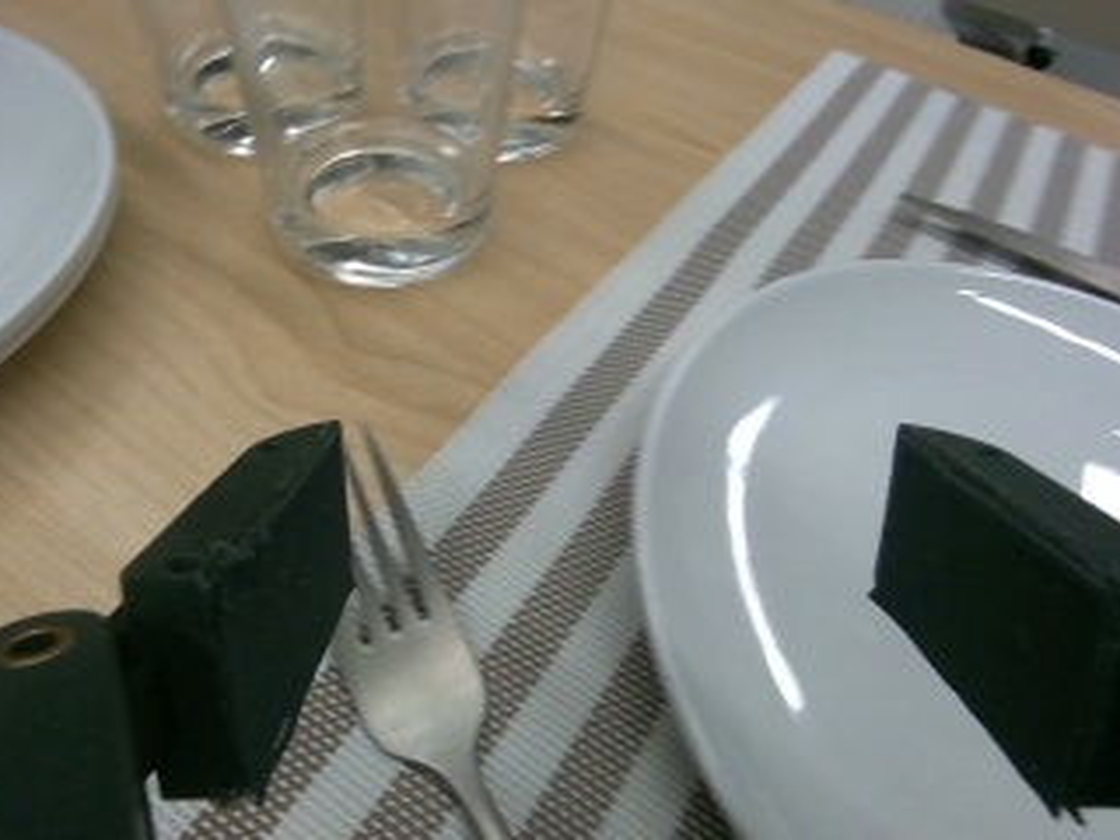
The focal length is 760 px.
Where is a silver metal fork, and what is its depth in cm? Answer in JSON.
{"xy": [411, 673], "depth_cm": 14.2}
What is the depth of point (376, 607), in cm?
15.0
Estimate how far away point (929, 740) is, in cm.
14.4
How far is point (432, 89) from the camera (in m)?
0.176
